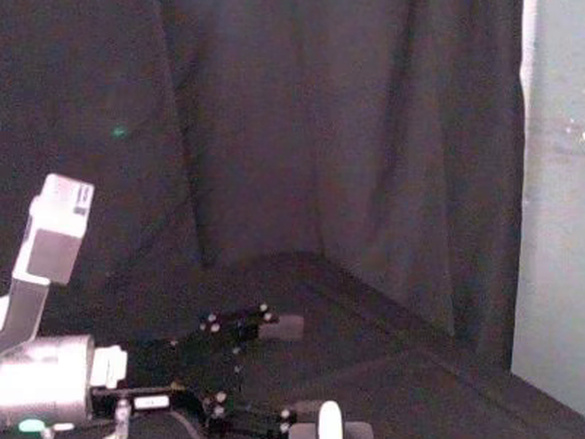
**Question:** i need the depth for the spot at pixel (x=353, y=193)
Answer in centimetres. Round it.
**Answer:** 89 centimetres.

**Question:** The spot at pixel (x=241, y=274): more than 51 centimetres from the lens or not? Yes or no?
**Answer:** Yes.

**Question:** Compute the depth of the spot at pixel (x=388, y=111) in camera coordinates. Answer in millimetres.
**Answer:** 846 millimetres.

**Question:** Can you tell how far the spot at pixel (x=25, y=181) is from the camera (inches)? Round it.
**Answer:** 29 inches.

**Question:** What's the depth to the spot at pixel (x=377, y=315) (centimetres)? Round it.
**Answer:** 69 centimetres.

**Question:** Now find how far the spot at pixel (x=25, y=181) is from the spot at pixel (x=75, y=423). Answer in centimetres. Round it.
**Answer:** 46 centimetres.

